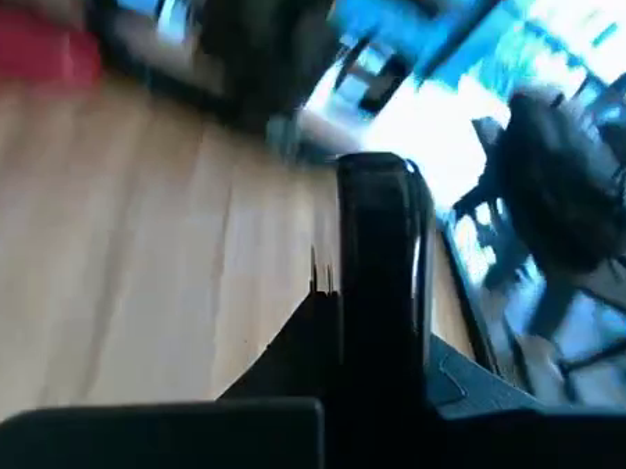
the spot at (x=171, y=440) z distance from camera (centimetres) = 3.4
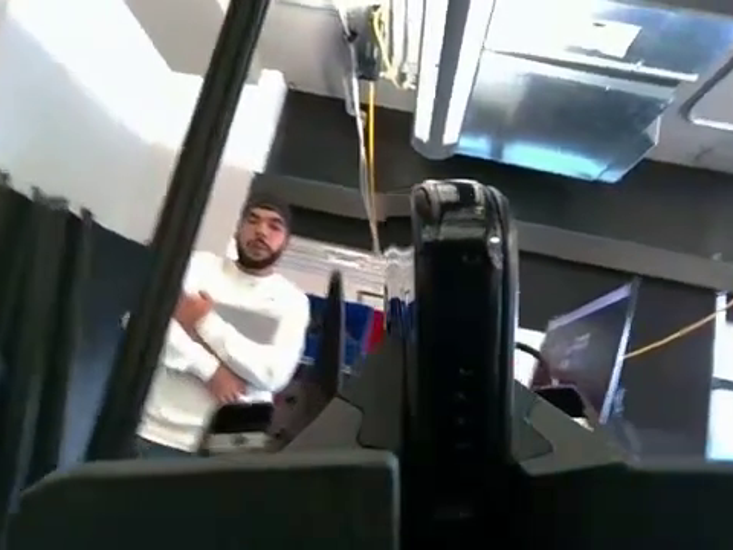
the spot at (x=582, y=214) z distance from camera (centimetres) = 301.7
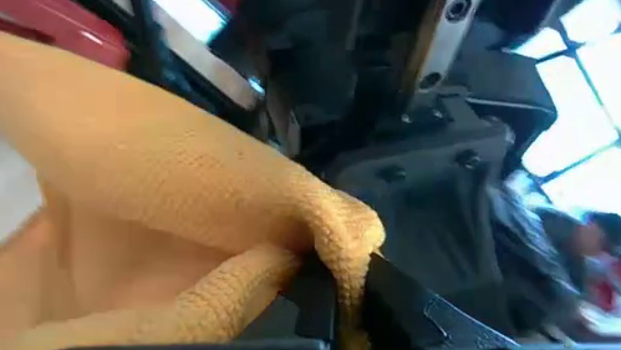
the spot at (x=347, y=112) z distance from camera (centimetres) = 12.7
